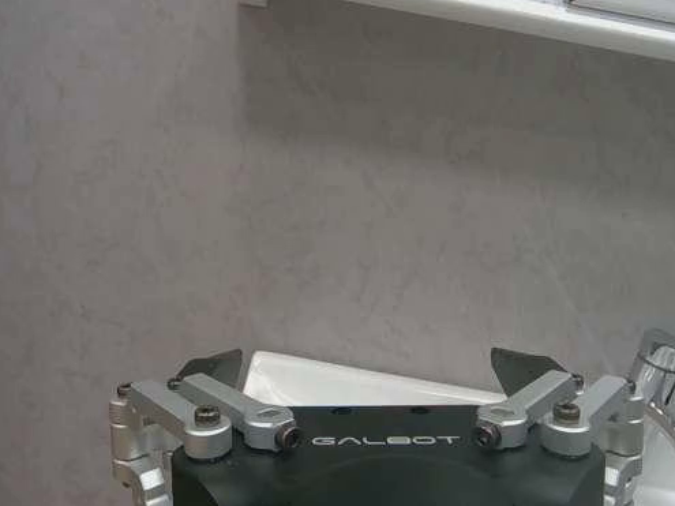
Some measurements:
Q: Which has the larger depth value, point (596, 117) or point (593, 29)?
A: point (596, 117)
Q: Looking at this photo, what's the depth of point (544, 149) in centimeters? Just the number.
A: 54.9
Q: Less than 30 centimeters from the camera: is that where point (214, 315) is?
A: nope
Q: Camera distance of point (202, 8) in centimeters? Just the number.
A: 53.8
Q: what is distance of point (660, 262) to the camera
Measure in centimeters. Just the number.
A: 56.9
Q: Tell me the distance from the viewpoint to point (592, 262). Measure in centimeters. Just the number.
A: 57.3
Q: Determine the distance from point (544, 149) to point (593, 29). Measure in centimeters. Just the number.
A: 15.2
